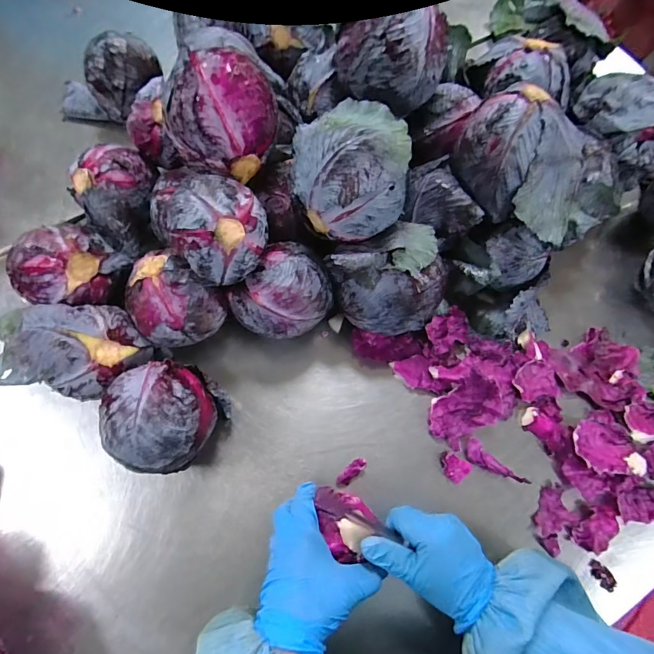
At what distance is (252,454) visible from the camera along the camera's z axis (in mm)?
508

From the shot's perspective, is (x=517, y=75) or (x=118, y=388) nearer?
(x=118, y=388)

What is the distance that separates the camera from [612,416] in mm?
521

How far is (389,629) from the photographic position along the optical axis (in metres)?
0.478

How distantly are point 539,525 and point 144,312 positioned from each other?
53.1 centimetres

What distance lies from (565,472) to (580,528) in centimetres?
6.2

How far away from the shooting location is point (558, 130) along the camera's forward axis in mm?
439

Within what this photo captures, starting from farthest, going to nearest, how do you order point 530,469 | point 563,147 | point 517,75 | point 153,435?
point 517,75 → point 530,469 → point 563,147 → point 153,435

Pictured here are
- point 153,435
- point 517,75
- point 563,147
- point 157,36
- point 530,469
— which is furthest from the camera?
point 157,36

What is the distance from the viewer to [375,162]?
40.5cm

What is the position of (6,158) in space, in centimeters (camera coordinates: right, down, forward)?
(-50.5, -26.6, 62.9)

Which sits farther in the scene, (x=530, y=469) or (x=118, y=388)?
(x=530, y=469)

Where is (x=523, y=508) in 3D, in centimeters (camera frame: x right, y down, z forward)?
(24.2, 22.3, 48.6)

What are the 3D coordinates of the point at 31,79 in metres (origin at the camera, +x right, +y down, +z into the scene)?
(-0.506, -0.423, 0.684)

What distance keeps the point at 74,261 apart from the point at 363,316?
350 millimetres

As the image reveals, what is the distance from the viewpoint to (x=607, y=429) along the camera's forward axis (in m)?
0.515

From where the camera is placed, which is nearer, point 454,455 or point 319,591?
point 319,591

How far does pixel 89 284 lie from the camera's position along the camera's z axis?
0.487m

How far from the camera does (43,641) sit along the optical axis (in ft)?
1.457

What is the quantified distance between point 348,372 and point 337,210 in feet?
0.729

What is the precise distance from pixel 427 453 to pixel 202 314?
1.094 ft

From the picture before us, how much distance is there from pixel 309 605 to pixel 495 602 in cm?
16.6

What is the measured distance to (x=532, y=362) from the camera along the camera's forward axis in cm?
53.5
